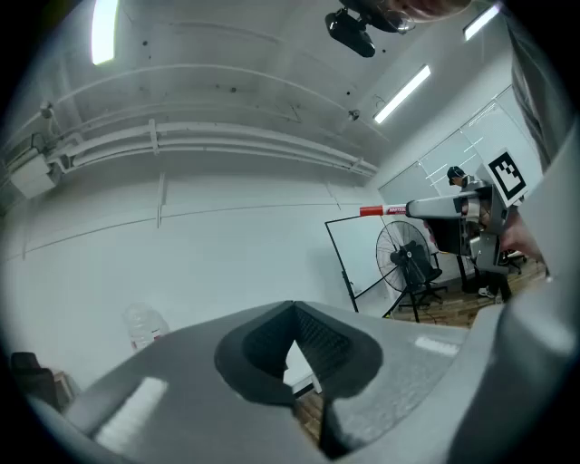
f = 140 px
does the spot at pixel column 194, row 184 sit closer to the lens than the spot at pixel column 397, row 211 does
Format: JSON
Answer: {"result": false}
I need to know if the spot at pixel column 393, row 163 is closer than 460 centimetres to the camera. Format: JSON
Answer: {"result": true}
Tell me how far into the scene the spot at pixel column 308, row 187 sits, measured from the camera. In centimeters, please. Format: JSON
Answer: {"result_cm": 209}
